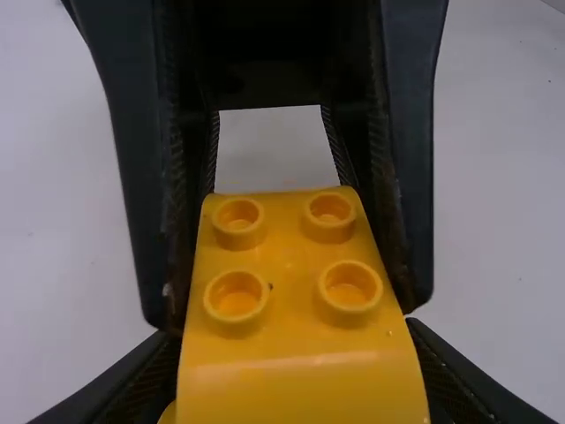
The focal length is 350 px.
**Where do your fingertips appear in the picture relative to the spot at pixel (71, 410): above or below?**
Above.

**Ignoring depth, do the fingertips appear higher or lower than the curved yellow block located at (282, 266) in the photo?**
Lower.

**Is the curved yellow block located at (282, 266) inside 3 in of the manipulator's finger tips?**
Yes.

